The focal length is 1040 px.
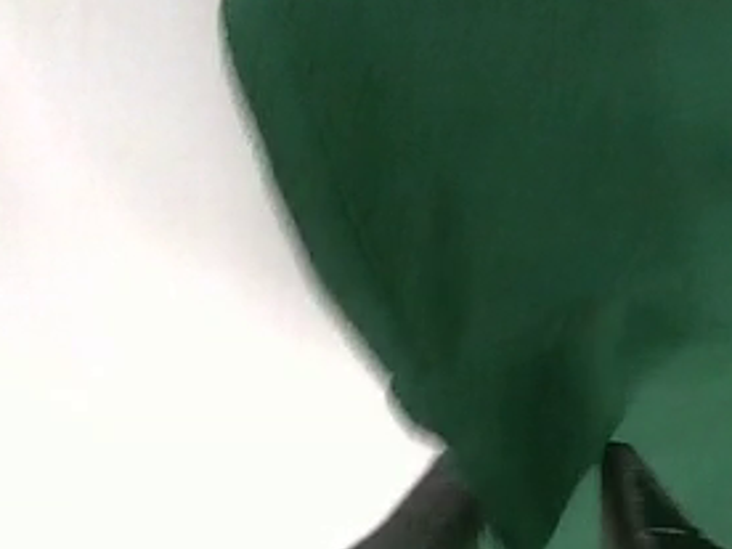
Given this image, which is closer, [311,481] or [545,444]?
[545,444]

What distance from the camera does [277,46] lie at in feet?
0.39

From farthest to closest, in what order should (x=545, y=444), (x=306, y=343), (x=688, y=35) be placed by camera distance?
(x=306, y=343)
(x=545, y=444)
(x=688, y=35)

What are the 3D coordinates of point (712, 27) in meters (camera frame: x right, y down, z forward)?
(0.038, -0.027, 0.112)

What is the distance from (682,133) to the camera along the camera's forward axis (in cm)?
11.5

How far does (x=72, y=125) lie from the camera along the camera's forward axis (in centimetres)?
17.7

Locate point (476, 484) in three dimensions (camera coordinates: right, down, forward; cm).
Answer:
(1.4, 2.6, 12.6)

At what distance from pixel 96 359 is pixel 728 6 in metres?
0.14

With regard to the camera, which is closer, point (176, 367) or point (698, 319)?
point (698, 319)

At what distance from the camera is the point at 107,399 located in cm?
20.6

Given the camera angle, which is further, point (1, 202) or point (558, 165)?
point (1, 202)

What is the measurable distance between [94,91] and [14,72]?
0.043 feet

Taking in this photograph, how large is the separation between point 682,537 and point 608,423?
0.05 metres

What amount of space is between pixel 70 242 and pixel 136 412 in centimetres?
3.6

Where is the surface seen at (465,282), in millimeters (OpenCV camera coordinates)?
(12, 1, 122)

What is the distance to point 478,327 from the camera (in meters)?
0.12

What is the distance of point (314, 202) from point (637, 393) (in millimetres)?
65

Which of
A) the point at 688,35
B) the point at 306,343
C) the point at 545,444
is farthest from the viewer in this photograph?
the point at 306,343

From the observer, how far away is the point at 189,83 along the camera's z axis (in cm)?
16.7

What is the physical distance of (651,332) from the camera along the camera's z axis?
140 millimetres

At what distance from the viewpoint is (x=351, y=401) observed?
0.624 ft

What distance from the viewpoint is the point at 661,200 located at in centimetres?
11.9
